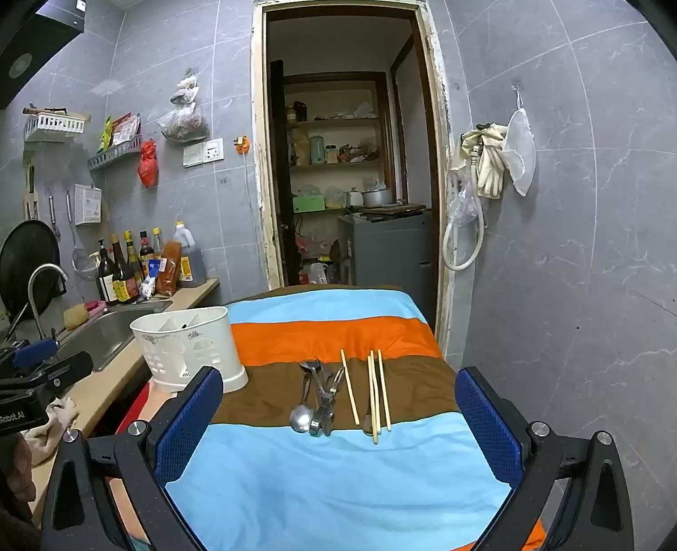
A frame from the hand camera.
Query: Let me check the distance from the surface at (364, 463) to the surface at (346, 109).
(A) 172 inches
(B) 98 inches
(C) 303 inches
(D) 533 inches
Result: B
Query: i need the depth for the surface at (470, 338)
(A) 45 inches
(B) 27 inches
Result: A
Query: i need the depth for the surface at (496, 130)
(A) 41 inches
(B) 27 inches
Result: B
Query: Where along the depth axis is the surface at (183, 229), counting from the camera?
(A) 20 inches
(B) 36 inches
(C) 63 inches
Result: B
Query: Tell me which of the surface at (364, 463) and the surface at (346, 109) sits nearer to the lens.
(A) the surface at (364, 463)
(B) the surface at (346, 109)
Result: A
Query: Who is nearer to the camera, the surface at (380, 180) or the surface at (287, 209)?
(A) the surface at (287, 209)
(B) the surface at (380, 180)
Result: A
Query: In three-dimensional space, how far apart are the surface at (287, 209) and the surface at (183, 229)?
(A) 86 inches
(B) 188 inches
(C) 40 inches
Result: C
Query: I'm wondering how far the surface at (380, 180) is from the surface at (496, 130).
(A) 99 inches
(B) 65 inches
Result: B
